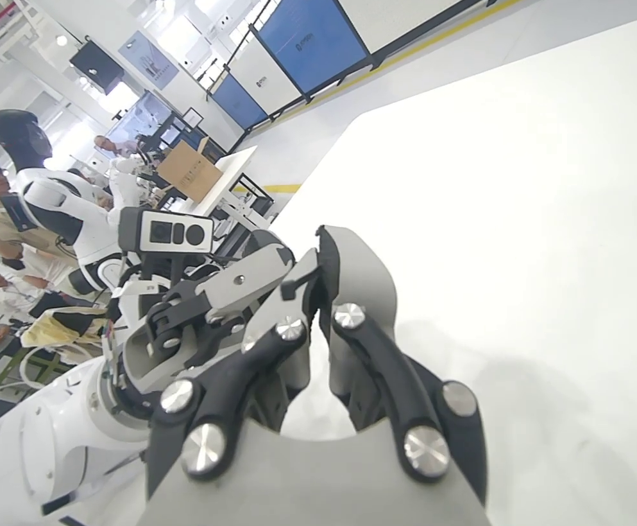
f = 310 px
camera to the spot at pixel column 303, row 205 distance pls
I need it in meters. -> 0.57 metres.
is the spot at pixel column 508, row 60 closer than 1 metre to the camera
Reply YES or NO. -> NO.
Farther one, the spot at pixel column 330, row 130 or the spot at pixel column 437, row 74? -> The spot at pixel column 330, row 130.
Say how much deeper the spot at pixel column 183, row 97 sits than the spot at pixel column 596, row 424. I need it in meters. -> 4.26 metres.
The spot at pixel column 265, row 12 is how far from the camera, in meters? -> 3.07 metres.
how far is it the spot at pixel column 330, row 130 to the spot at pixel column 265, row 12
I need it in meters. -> 1.76 metres.
